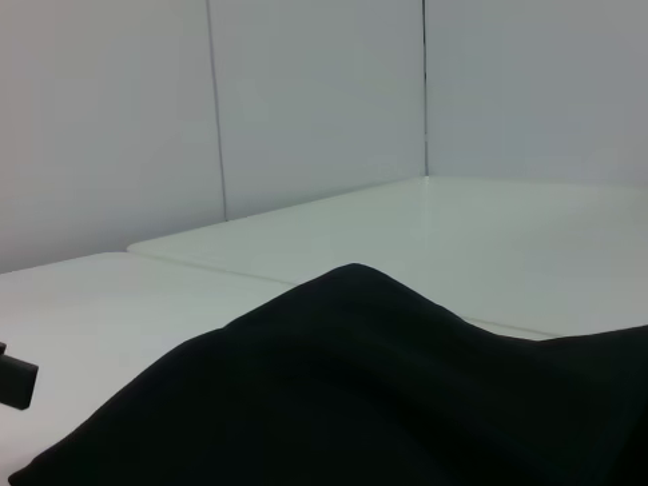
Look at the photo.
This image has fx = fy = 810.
Kindly provide the distance between the surface at x=330, y=255 and the surface at x=365, y=151.
=> It comes to 441 mm.
How far is the surface at x=503, y=263 from where the picture was taken?
=> Somewhere near 756 mm.
I'm trying to tell which is farther from the camera, the surface at x=330, y=255 or the surface at x=373, y=465.
=> The surface at x=330, y=255.
What's the depth to the surface at x=595, y=3?
=> Roughly 1084 mm.
In this image, which is closer: the surface at x=56, y=94 or the surface at x=453, y=146?
=> I'd say the surface at x=56, y=94.
Range to the surface at x=365, y=151?
=> About 1238 mm from the camera.
